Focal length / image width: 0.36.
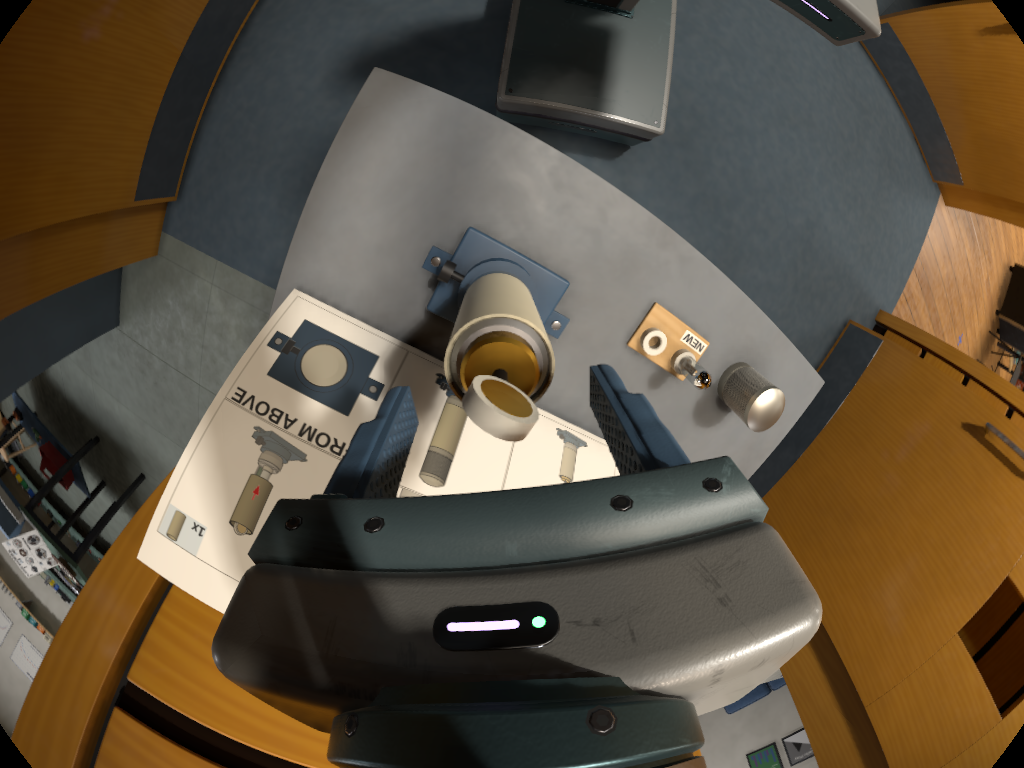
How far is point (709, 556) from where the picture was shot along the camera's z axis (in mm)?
52

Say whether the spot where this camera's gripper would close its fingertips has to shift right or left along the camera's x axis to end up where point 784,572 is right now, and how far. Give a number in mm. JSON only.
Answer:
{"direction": "right", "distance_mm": 51}

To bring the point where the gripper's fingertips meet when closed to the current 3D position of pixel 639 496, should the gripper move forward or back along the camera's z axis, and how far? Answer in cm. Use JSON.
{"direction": "back", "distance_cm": 9.4}

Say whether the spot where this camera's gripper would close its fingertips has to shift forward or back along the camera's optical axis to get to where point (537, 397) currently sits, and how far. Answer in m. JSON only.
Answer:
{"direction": "forward", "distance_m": 0.039}

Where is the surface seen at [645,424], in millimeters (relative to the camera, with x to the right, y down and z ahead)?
(43, 13, 113)

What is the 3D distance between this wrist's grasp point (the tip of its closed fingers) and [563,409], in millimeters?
263

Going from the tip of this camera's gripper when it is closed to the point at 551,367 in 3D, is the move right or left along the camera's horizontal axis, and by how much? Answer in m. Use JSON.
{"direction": "right", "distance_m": 0.026}

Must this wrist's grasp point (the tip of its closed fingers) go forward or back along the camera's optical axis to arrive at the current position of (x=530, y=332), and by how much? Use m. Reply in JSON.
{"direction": "forward", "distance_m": 0.024}

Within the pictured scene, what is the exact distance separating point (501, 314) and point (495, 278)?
0.097 metres

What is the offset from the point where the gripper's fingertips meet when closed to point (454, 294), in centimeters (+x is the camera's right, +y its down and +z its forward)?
(-4.9, -8.9, 17.5)

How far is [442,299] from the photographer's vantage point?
1.118ft

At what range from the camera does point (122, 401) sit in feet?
4.146

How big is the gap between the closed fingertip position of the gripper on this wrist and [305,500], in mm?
101

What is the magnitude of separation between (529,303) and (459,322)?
5.2 cm

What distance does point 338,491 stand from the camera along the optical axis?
0.318ft

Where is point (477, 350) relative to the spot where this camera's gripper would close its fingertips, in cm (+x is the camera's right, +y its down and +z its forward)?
(-1.2, -2.1, 1.4)

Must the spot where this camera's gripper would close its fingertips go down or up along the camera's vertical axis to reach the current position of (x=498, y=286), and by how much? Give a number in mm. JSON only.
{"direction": "up", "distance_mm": 70}

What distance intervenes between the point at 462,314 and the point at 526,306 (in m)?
0.038

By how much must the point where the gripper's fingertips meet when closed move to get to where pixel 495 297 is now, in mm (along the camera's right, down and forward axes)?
(-5, -55, 48)

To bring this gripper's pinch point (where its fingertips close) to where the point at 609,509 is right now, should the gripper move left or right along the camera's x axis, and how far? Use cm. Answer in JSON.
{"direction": "right", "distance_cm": 2.4}
